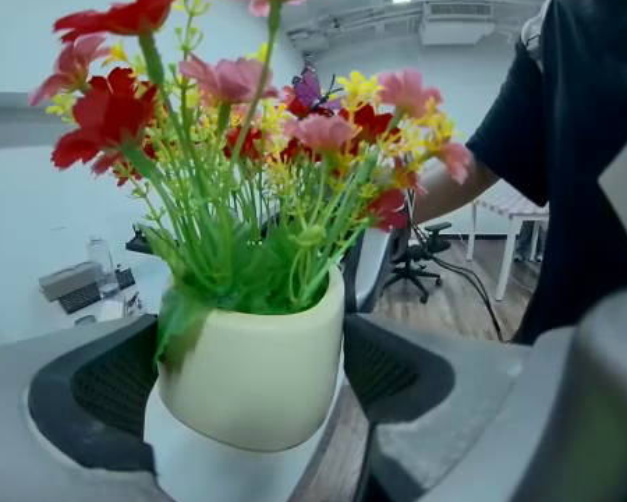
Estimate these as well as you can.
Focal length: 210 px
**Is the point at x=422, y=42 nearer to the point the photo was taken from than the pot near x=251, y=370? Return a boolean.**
false

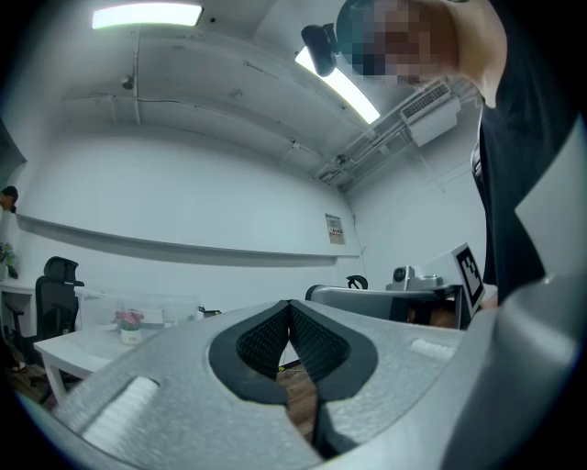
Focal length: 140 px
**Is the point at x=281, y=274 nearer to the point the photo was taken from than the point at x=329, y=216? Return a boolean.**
true

